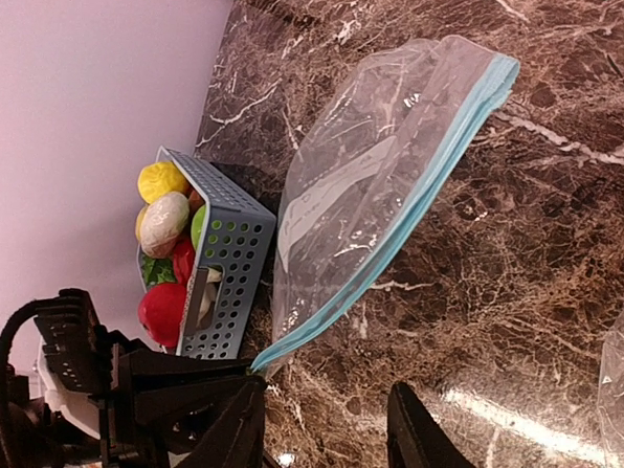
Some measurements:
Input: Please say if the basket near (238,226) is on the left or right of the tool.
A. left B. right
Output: A
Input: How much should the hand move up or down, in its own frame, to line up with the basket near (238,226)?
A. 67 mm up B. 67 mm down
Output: B
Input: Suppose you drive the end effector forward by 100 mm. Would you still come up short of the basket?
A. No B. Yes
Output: B
